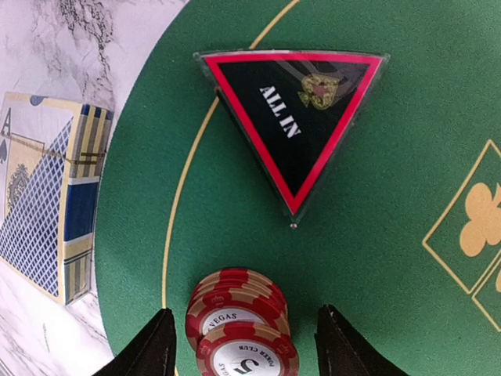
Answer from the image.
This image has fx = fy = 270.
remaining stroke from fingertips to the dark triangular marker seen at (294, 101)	0.9 inches.
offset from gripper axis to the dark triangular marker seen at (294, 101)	0.6 inches to the right and 3.0 inches up.
